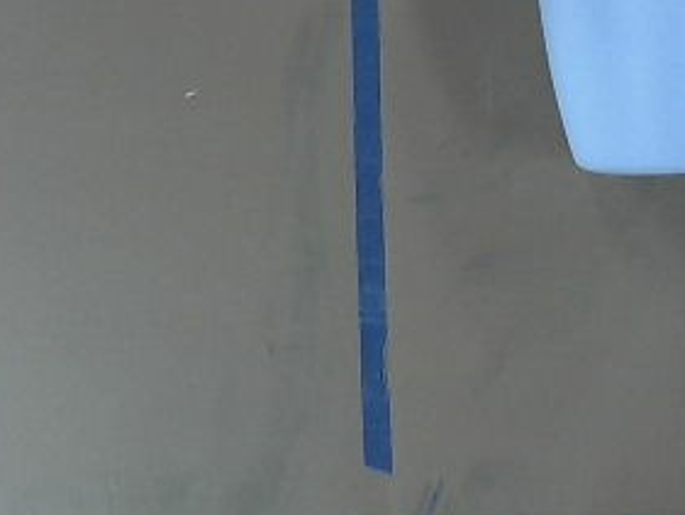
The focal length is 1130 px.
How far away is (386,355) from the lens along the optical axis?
41.3 centimetres

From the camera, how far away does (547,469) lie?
1.370ft

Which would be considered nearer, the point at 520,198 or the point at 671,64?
the point at 671,64

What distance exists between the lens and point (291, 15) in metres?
0.402

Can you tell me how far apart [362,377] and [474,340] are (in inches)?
1.67

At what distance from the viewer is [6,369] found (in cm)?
40.9

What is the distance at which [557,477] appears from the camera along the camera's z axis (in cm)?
41.8

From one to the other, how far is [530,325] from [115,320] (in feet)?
0.486

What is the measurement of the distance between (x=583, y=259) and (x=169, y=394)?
15.6 cm

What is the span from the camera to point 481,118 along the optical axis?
408 millimetres

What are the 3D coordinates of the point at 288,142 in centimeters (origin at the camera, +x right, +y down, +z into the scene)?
(-1.9, -4.1, 40.6)

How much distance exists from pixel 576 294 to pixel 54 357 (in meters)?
0.187

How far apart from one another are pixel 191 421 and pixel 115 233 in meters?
0.072

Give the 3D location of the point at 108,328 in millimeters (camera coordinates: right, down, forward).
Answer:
(-82, 25, 409)

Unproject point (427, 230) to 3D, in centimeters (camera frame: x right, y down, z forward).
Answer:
(3.1, -1.0, 41.0)

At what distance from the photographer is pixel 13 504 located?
1.355 ft

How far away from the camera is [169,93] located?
403 mm

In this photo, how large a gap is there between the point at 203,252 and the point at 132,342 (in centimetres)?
4.0

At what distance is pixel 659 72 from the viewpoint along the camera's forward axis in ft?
1.144

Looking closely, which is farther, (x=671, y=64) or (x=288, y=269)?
(x=288, y=269)
